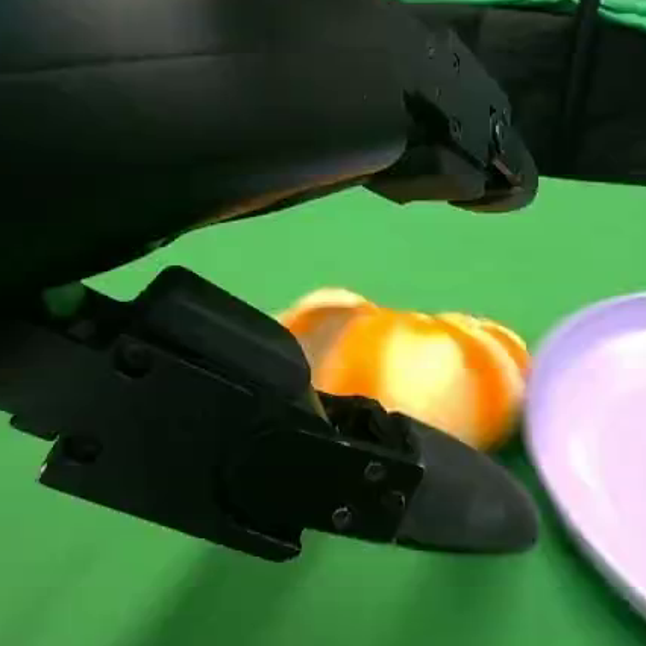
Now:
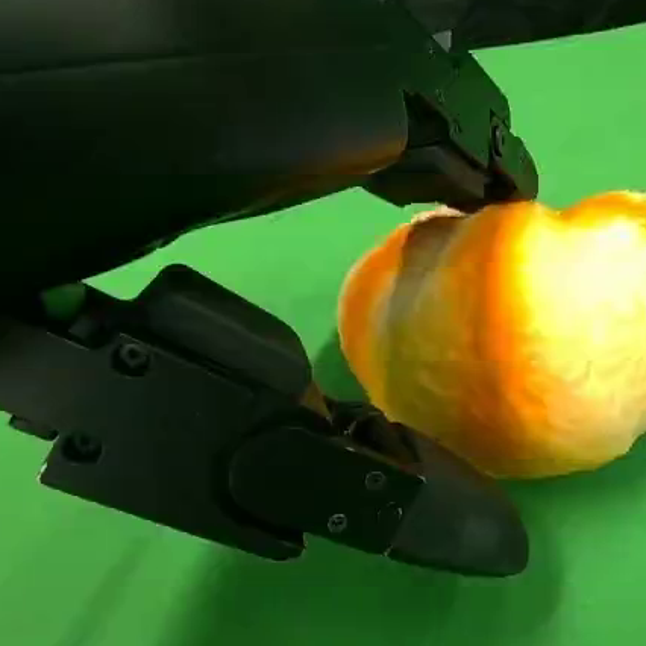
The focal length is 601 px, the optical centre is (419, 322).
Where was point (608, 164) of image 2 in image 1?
[471, 285]
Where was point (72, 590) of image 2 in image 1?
[5, 520]
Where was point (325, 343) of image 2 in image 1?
hidden
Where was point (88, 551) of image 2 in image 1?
[18, 494]
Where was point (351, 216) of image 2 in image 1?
[269, 272]
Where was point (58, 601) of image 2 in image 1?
out of view
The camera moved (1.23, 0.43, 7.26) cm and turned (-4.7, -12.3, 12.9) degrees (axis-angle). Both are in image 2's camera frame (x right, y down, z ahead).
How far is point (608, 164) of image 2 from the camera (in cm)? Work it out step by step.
Same point in image 1: (471, 285)
Lens distortion: small
With the camera's turn undone = (471, 285) rotated by (4.7, 12.3, -12.9) degrees = (590, 207)
Parallax in y = 207 - 164 = 43 px
Pixels from centre = 207 - 322 = -115 px
Depth = (focal length * move down - pixels from centre * move ahead) / parallax = (601 * 0.43 - (-115) * 7.26) / 43 = (258.43 - (-834.9)) / 43 = 1093.33 / 43 = 25.4 cm
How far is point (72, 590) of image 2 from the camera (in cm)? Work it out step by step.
Same point in image 1: (5, 520)
Lens distortion: too large to triangulate
Estimated depth: about 14.8 cm
